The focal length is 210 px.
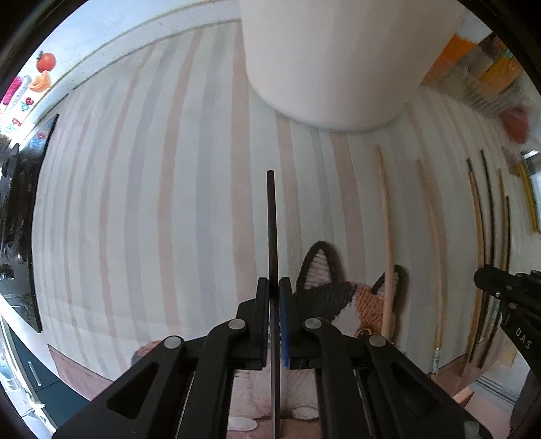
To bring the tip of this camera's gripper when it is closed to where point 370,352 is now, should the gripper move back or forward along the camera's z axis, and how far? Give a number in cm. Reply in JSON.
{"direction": "back", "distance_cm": 7.5}

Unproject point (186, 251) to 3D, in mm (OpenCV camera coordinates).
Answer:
(-66, 21, 155)

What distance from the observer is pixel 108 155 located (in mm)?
162

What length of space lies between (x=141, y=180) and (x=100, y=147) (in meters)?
0.088

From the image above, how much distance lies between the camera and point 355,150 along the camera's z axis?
160 mm

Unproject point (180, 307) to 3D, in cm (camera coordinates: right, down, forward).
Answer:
(-7.3, 6.7, 15.1)

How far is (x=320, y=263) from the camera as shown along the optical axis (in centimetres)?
15.4

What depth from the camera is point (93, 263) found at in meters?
0.155

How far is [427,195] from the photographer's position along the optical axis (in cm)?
15.6

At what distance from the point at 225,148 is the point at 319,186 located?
0.269 feet

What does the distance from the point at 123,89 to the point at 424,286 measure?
1.314ft

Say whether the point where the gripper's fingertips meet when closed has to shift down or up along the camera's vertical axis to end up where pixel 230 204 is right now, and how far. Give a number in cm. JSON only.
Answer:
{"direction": "up", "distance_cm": 5.1}

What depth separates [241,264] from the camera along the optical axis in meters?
0.155

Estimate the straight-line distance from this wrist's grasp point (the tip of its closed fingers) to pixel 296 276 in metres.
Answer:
0.031

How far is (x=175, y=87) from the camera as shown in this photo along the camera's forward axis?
16.9 cm

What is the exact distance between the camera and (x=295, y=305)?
9.2cm

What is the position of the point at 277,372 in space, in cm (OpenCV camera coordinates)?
(0.5, 9.3, 10.7)

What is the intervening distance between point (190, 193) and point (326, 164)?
0.369 feet

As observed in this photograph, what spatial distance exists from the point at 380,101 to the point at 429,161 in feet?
0.298

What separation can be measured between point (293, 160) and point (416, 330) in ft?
0.625

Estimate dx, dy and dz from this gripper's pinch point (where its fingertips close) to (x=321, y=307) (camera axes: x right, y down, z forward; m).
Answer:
(0.040, 0.028, 0.018)

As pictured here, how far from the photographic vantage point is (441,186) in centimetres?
15.2
